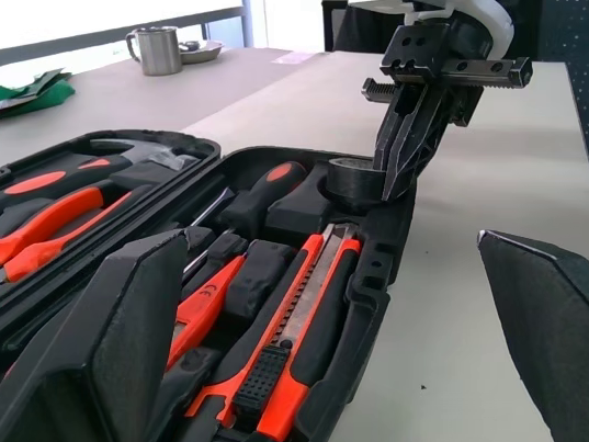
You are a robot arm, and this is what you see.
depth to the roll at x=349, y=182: 10 inches
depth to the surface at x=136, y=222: 10 inches
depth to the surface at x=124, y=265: 3 inches
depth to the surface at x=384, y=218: 9 inches
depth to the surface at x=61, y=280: 8 inches
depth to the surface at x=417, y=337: 8 inches
